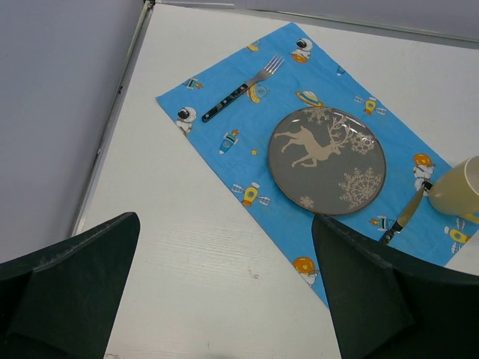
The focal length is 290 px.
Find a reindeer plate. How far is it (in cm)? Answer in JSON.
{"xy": [326, 160], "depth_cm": 52.6}
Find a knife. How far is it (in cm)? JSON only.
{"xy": [406, 215], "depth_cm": 50.0}
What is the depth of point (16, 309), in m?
0.067
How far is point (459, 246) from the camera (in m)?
0.487
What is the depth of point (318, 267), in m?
0.463
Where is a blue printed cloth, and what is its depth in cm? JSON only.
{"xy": [232, 142], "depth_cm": 53.3}
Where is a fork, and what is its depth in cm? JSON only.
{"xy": [273, 65], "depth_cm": 60.3}
